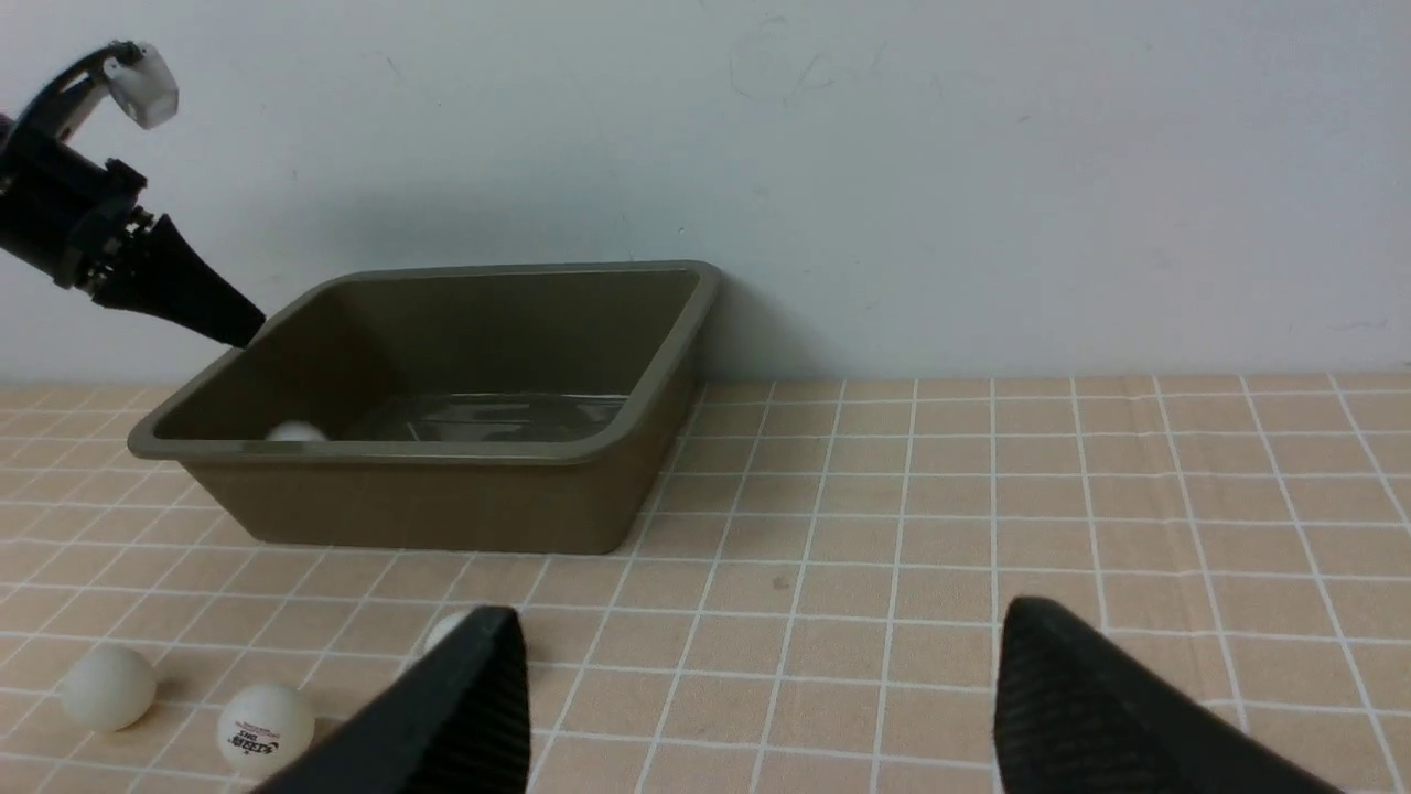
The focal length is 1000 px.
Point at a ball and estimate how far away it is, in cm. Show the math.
Location: (110, 682)
Edges: (78, 660), (137, 718)
Apparent size = sqrt((137 - 78)^2 + (718 - 660)^2) = 83 px
Real size: about 4.1 cm
Distance from the camera = focal length * real size / apparent size = 1000 * 4.1 / 83 = 49.4 cm
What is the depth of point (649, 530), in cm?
57.1
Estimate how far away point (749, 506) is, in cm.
57.8
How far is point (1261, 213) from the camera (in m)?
0.57
